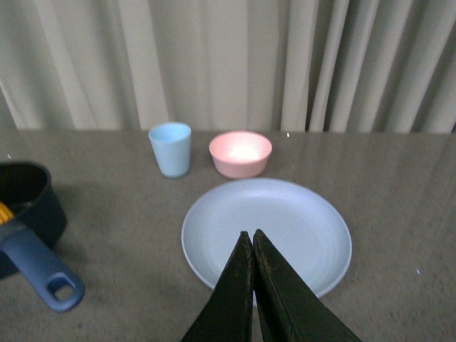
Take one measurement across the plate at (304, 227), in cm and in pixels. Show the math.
Physical span ≈ 22.5 cm
Edges: (182, 229), (350, 241)
Span in the image = √((350 − 182)² + (241 − 229)²) = 168 px
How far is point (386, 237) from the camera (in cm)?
40.9
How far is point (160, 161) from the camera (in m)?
0.526
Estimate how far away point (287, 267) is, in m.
0.078
